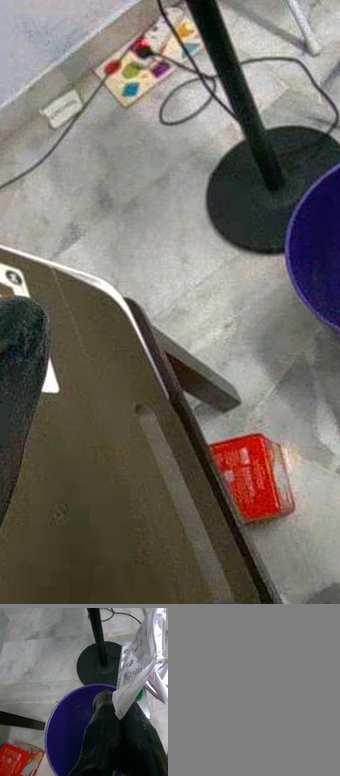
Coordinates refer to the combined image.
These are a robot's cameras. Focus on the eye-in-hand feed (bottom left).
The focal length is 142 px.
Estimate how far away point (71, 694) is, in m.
0.385
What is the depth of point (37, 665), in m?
0.776
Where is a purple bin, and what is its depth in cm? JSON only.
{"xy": [66, 723], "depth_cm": 43.7}
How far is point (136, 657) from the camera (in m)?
0.093
